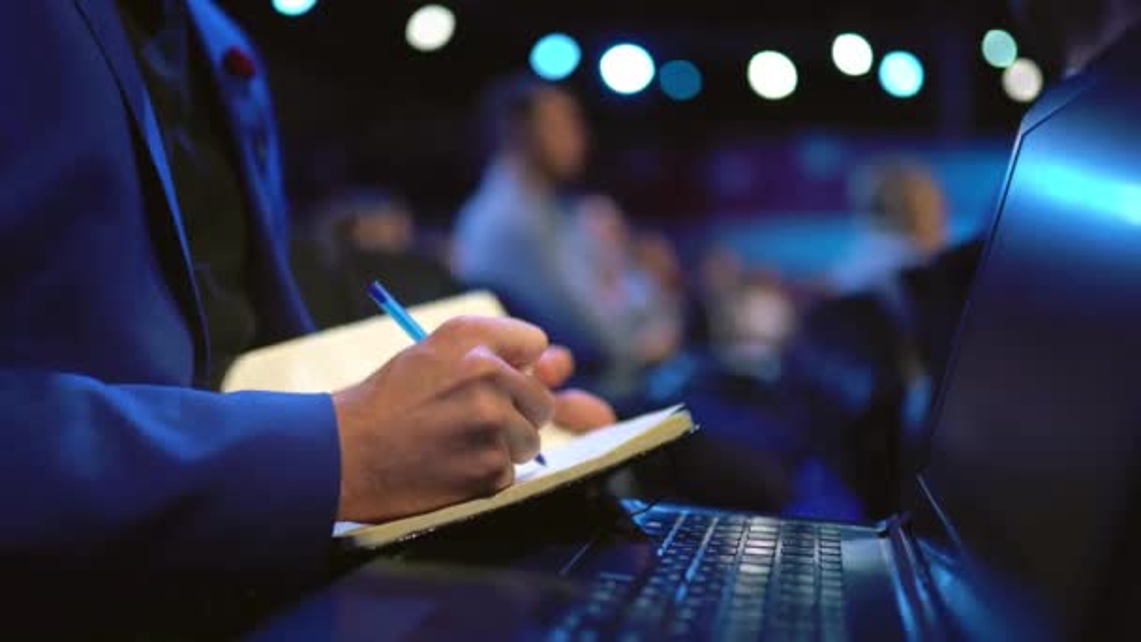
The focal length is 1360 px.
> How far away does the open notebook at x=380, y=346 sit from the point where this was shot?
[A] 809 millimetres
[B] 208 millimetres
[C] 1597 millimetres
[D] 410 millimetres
A
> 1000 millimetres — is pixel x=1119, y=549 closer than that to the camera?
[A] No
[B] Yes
B
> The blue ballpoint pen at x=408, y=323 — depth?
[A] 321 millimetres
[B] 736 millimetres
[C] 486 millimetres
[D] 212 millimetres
B
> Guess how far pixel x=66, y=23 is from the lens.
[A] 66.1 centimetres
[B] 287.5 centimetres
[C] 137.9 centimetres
A
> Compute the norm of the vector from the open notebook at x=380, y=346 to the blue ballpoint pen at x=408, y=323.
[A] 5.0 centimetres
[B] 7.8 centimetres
B
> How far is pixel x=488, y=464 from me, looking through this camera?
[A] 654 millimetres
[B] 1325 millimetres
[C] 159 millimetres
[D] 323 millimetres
A
